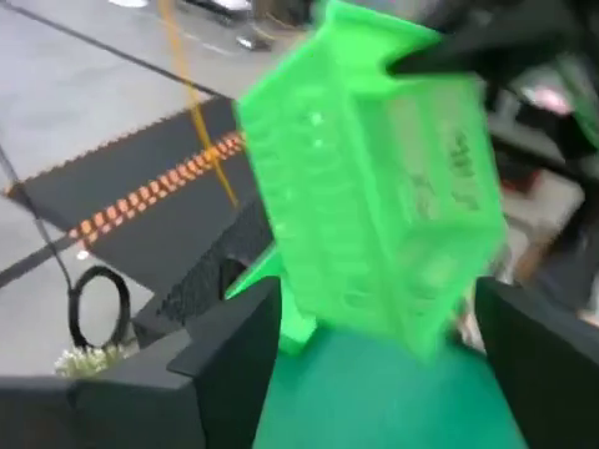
Query: i need the depth for the point at (413, 417)
Answer in a sentence.
Result: The point at (413, 417) is at a depth of 0.476 m.
Query: Does the point at (545, 377) or the point at (202, 154) sit farther from the camera? Answer in a sentence.
Result: Seen from the camera, of the point at (545, 377) and the point at (202, 154) the further one is the point at (202, 154).
Query: Which is nearer to the camera, would you say: the point at (582, 96) or the point at (233, 304)? Answer in a sentence.
Result: Of the point at (582, 96) and the point at (233, 304), the one in front from the camera's view is the point at (233, 304).
Query: What's the difference between how far the point at (129, 277) is and how far the point at (474, 245) is from the camera? Answer in a sentence.
Result: The front-to-back separation from the point at (474, 245) back to the point at (129, 277) is 1.417 m.
Query: What distance separates the point at (129, 277) from the point at (545, 377)? Answer in a sentence.
Result: Taking depth into account, the point at (129, 277) and the point at (545, 377) are 1.714 m apart.
